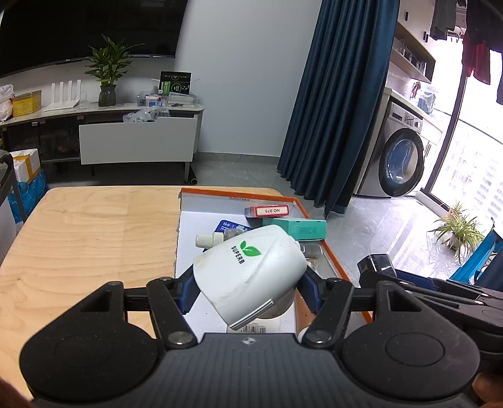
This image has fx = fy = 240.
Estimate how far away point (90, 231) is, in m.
0.334
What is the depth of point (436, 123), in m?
1.677
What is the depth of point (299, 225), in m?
0.342
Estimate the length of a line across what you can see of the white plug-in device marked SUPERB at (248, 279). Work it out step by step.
Physical size ≈ 5.6 cm
Edges: (206, 298), (304, 255)
Size in pixels = √((304 − 206)² + (298 − 255)²) = 107 px
